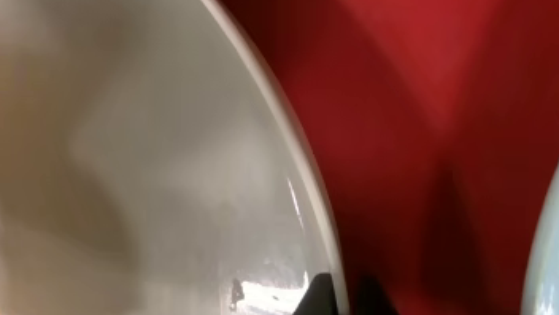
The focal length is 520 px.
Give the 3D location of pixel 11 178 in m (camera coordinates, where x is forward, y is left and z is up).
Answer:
(0.141, 0.067, -0.005)

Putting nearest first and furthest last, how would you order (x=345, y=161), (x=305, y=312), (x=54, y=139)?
(x=305, y=312) → (x=345, y=161) → (x=54, y=139)

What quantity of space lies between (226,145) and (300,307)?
1.61 inches

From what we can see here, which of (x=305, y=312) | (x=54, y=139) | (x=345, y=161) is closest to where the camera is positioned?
(x=305, y=312)

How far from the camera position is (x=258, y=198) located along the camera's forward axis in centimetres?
10.6

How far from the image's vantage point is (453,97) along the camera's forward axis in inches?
3.43

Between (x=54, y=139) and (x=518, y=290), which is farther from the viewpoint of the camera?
(x=54, y=139)

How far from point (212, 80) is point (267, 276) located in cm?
4.1

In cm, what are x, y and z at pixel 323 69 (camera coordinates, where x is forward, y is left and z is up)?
(9.6, -0.8, 1.7)

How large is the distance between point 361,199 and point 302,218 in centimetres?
1.3

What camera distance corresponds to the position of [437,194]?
9.3 centimetres

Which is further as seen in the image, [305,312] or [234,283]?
[234,283]

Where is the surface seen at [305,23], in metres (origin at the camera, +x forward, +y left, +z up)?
(0.096, -0.005, 0.025)

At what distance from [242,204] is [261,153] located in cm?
1.1

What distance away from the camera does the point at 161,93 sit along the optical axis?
0.373 feet

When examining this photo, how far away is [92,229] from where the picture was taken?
0.429 ft

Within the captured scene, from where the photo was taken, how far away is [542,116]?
81 millimetres

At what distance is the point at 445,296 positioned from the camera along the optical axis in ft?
0.319

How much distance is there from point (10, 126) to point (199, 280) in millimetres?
65

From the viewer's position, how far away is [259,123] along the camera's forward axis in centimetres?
10.4

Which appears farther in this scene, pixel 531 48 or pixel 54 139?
pixel 54 139

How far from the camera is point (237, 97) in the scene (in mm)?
105

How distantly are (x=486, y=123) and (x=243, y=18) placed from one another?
0.050 meters
